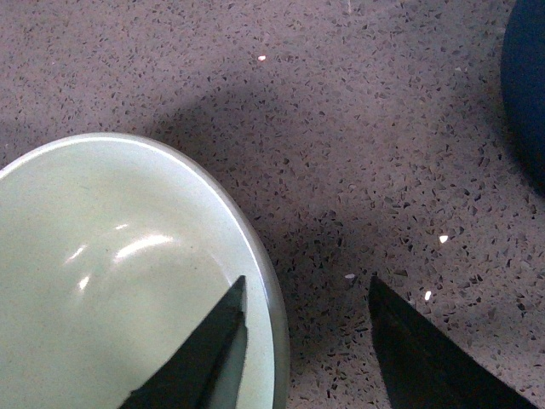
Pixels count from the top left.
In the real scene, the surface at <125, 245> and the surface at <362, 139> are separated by 115 millimetres, point to point.
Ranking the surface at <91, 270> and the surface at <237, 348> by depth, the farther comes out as the surface at <91, 270>.
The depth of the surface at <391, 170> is 136 millimetres.
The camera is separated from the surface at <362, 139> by 142 millimetres.
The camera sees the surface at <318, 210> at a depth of 142 millimetres.
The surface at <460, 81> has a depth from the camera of 134 millimetres.
